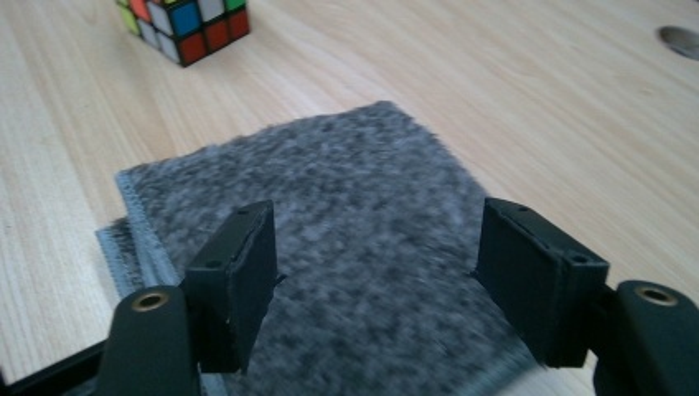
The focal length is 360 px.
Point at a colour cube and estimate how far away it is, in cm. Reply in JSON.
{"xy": [188, 28], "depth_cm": 20.8}
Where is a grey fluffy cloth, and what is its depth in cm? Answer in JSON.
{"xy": [384, 325], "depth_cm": 13.9}
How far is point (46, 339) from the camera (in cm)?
13.2
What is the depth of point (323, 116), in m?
0.19
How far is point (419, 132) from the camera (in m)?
0.20
